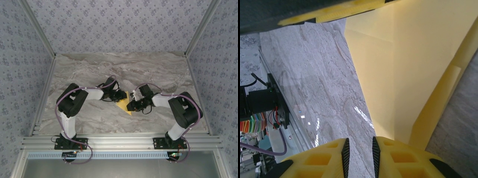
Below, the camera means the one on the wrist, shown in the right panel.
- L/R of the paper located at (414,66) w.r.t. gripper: right
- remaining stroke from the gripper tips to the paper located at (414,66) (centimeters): 1
